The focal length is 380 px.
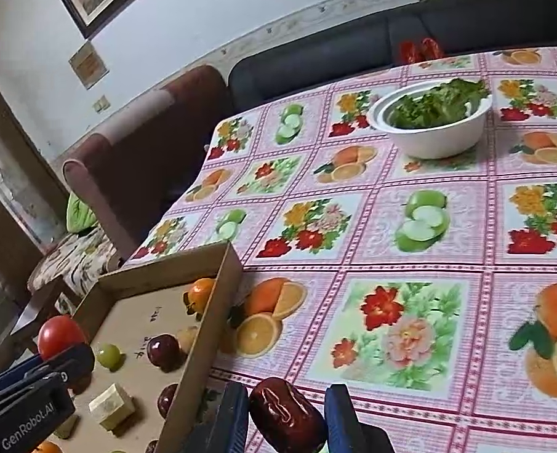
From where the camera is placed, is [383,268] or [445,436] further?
[383,268]

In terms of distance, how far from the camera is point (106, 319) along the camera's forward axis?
41.8cm

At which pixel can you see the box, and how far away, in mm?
(212,317), 300 mm

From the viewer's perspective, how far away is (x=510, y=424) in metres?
0.151

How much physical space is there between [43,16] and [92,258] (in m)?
1.916

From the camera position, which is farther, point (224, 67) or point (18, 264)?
point (18, 264)

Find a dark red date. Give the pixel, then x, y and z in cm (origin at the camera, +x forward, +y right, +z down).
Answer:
(287, 426), at (10.6, 0.3, 6.2)

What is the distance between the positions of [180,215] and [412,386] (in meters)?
0.453

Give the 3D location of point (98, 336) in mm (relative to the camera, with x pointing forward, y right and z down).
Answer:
(397, -214, 122)

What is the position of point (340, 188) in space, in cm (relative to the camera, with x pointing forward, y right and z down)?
(42.7, 6.9, -4.4)

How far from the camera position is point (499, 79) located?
0.440 m

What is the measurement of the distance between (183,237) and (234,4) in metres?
1.681

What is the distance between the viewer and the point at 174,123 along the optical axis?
1.669 m

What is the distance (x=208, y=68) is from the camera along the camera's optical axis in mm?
1949

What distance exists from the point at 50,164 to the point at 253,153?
3.281 metres

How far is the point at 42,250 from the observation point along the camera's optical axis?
9.601 feet

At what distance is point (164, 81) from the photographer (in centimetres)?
217.5

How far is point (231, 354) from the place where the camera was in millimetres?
290
